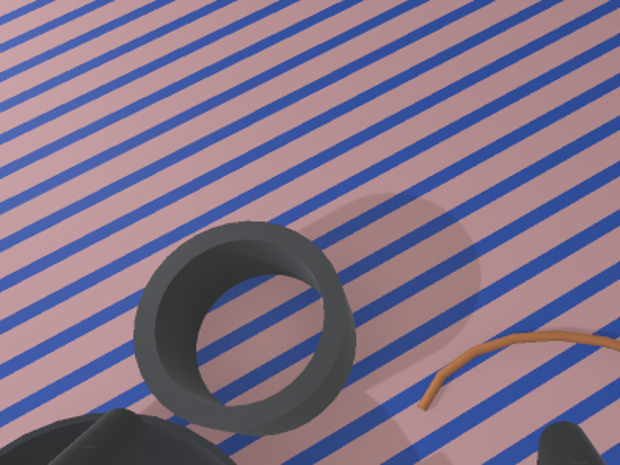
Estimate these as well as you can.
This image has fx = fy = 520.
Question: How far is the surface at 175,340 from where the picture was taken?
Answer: About 25.9 centimetres from the camera.

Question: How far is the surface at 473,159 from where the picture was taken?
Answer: About 30.2 centimetres from the camera.

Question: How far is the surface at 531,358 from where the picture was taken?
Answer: About 24.9 centimetres from the camera.

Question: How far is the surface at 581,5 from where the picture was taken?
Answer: About 33.4 centimetres from the camera.

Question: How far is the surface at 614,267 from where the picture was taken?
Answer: About 26.0 centimetres from the camera.

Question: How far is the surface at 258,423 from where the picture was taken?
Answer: About 21.4 centimetres from the camera.

